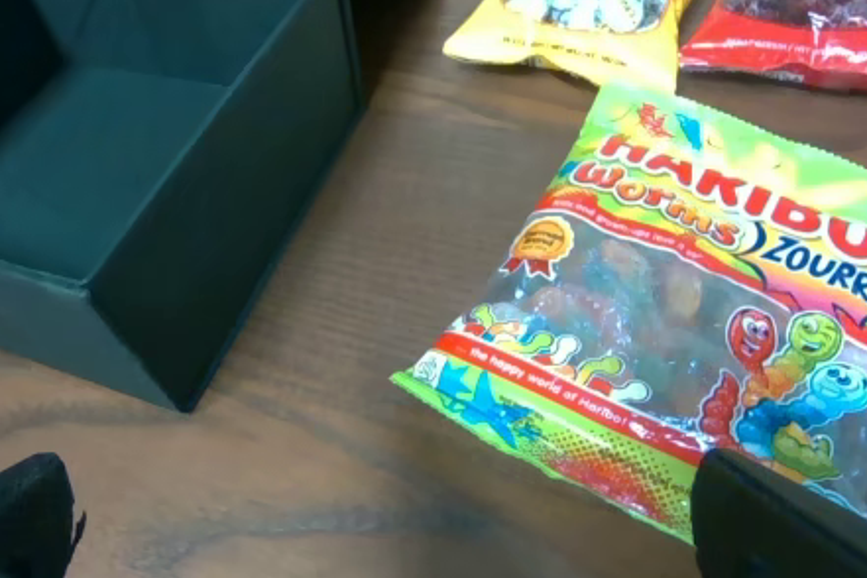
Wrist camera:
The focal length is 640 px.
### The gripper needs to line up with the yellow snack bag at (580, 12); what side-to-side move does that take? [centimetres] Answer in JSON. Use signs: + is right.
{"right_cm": 10.1}

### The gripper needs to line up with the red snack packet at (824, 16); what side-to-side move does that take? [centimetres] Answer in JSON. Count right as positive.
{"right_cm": 20.2}

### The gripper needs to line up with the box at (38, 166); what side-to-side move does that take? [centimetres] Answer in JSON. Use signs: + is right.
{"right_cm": -17.6}

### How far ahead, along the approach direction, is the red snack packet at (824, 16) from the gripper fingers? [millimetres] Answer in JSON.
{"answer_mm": 235}

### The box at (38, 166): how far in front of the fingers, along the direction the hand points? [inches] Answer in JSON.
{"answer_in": 9.9}

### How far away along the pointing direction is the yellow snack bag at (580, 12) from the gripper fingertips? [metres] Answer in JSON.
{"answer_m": 0.263}

